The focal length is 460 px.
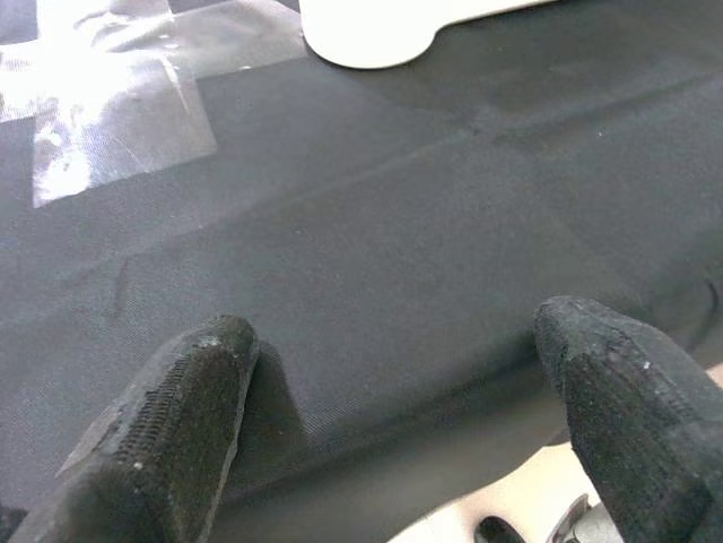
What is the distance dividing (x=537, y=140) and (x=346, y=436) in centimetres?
11.7

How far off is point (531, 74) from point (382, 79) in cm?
5.8

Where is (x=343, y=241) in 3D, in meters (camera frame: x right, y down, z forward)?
(-0.006, -0.009, 0.131)

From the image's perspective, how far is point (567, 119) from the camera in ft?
0.532

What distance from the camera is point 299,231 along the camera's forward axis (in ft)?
0.440

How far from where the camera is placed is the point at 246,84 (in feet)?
0.574

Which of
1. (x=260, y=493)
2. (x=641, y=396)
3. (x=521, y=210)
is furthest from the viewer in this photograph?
(x=521, y=210)

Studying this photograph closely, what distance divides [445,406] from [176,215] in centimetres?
9.6

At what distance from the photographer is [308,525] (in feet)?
0.323

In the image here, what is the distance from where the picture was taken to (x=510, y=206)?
0.139m

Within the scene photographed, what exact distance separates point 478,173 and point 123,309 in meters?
0.111

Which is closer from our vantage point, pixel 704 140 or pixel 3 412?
pixel 3 412

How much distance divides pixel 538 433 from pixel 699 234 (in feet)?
0.260

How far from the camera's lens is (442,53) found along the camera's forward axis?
185 mm

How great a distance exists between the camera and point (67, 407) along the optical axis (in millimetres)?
102

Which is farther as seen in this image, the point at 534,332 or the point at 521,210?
the point at 521,210

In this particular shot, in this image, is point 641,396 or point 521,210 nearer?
point 641,396

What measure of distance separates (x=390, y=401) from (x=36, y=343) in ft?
0.289

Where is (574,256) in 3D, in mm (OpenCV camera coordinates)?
(59, -5, 128)

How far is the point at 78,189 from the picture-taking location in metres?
0.146

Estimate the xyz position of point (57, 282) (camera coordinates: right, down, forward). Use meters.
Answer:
(-0.084, 0.002, 0.124)

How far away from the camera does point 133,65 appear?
184 millimetres

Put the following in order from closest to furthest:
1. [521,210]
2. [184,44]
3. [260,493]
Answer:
[260,493]
[521,210]
[184,44]
